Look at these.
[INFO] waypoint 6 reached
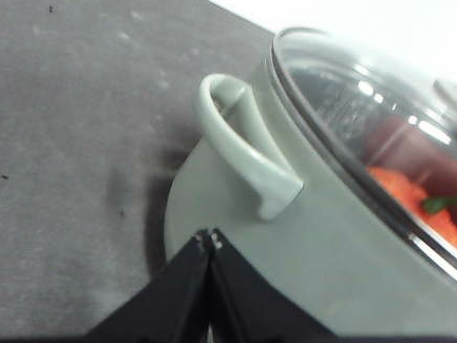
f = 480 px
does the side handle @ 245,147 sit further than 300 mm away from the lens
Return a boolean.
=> false
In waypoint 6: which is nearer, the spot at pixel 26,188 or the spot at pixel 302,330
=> spot at pixel 302,330
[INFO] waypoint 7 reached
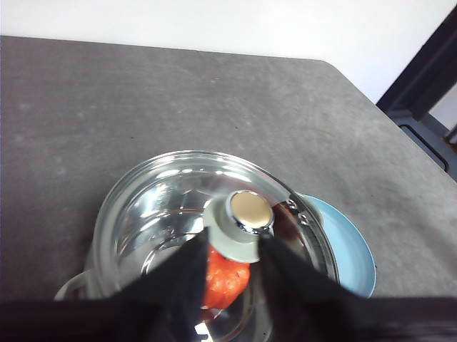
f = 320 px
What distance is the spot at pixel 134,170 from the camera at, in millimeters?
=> 321
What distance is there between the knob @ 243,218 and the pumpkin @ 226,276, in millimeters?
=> 74
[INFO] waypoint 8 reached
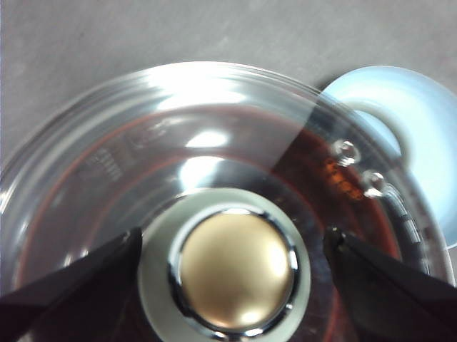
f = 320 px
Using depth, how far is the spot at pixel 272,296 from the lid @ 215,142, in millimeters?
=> 127
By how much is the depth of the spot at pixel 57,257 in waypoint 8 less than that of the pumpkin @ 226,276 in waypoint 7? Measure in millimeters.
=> 111
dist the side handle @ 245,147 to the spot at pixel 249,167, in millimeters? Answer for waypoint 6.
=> 8
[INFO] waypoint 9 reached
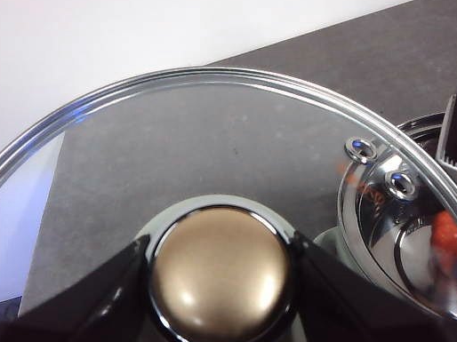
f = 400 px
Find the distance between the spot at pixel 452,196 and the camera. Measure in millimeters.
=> 173
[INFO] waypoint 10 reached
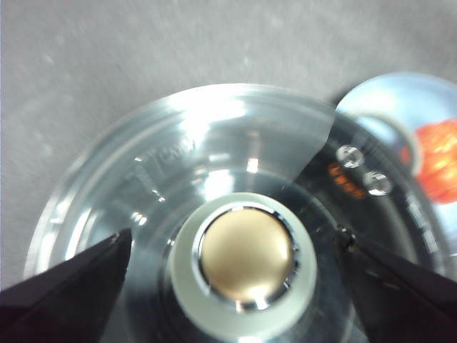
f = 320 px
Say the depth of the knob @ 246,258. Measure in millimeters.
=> 132
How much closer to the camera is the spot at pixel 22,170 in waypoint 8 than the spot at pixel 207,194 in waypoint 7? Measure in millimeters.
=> 217
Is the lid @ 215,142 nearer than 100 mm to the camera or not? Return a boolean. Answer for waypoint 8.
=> false
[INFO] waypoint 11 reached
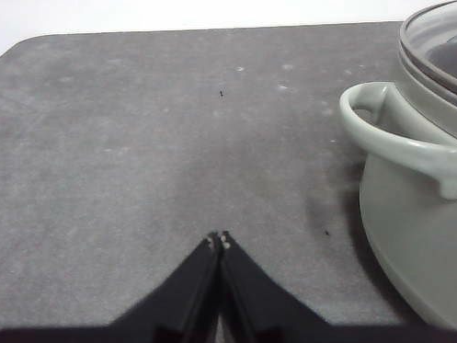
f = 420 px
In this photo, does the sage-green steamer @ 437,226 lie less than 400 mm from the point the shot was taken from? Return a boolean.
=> true
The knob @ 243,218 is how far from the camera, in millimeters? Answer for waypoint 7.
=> 264
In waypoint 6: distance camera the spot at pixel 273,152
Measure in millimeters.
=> 204
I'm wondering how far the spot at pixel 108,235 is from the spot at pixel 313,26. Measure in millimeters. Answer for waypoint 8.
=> 334
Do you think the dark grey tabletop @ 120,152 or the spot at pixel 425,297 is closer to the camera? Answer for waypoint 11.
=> spot at pixel 425,297
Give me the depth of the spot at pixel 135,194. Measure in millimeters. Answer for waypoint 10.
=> 234
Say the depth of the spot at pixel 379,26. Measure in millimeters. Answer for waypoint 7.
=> 1097
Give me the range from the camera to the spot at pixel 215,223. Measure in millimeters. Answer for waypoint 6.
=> 236
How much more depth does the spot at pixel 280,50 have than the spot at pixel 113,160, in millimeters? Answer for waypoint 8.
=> 176
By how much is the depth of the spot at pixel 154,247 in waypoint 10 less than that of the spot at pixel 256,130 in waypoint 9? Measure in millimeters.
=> 427
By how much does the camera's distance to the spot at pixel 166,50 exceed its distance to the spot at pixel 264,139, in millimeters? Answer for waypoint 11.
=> 225
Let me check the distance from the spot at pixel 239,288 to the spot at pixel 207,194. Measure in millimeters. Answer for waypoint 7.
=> 116
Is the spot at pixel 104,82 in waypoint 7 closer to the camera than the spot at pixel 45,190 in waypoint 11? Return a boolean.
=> false
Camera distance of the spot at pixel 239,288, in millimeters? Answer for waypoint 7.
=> 317
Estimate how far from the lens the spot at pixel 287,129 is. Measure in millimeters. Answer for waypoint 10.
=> 225
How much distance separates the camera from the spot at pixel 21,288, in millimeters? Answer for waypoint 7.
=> 341
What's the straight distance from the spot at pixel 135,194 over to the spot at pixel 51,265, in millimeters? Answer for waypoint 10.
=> 67
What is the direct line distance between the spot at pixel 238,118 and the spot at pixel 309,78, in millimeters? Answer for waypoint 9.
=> 151
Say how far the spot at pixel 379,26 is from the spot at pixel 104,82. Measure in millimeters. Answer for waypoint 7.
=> 937
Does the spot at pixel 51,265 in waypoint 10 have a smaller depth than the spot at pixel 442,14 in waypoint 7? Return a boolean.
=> true
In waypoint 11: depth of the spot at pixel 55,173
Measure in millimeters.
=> 371
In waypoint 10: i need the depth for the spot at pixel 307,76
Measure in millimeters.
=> 398
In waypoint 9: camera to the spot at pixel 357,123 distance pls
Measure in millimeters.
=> 196
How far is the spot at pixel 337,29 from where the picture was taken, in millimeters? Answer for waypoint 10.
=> 423
